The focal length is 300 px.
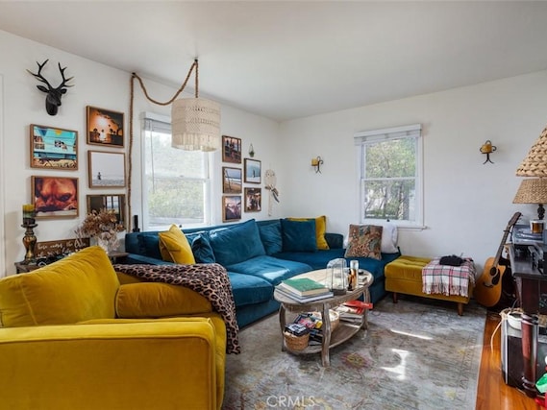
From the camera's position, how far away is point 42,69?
2365 millimetres

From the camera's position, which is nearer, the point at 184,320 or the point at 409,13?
the point at 184,320

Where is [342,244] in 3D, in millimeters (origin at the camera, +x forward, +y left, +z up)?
(4276, -981, -563)

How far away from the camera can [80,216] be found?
260cm

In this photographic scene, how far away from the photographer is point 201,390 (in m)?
1.02

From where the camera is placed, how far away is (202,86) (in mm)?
3365

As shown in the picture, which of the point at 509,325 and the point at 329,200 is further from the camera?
the point at 329,200

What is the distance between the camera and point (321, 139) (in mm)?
4617

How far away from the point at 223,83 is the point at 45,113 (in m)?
1.70

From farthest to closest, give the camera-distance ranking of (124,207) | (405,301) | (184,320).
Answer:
(405,301), (124,207), (184,320)

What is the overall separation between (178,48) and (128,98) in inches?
34.1

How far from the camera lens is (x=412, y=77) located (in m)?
3.23

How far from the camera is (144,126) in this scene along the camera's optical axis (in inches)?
122

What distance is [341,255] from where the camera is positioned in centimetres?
378

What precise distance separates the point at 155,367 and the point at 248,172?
11.7ft

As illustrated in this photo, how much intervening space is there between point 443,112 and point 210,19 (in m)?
2.97

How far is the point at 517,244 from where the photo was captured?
232cm

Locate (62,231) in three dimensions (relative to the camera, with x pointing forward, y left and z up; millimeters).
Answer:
(2486, 1831, -233)

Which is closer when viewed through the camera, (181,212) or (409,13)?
(409,13)

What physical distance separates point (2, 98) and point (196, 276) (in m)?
2.04

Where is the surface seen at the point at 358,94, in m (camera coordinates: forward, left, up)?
(3.74, -1.05, 1.38)

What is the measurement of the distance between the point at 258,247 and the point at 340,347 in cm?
155

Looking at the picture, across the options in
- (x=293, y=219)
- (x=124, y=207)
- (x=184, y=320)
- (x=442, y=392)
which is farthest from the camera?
(x=293, y=219)
